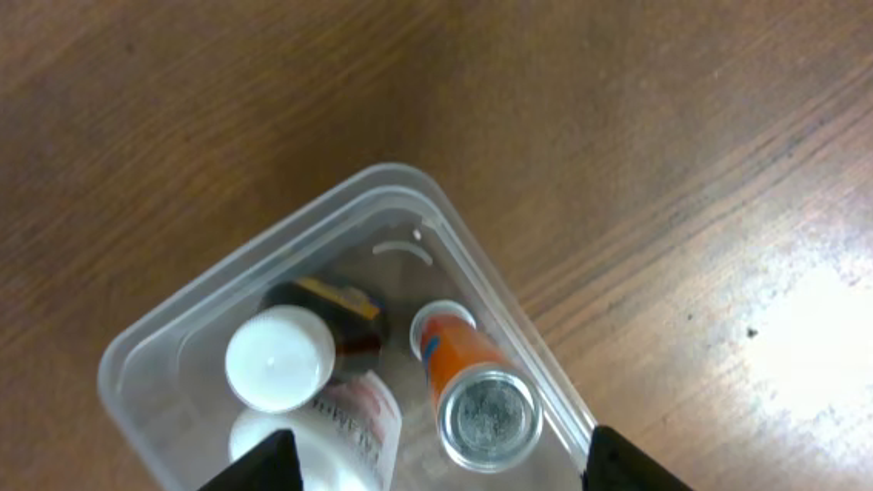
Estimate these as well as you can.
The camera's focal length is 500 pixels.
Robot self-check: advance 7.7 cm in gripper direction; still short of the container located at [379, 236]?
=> Yes.
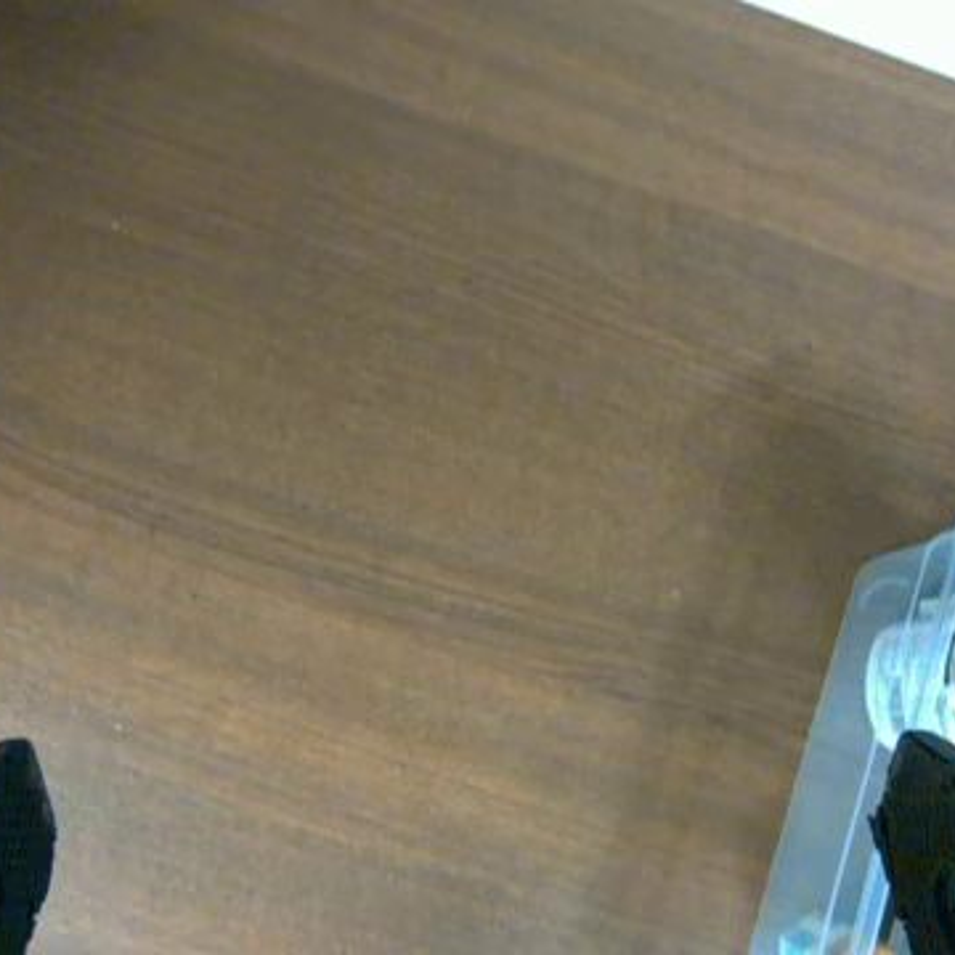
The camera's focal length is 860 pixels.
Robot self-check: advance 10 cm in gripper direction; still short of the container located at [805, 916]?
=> Yes.
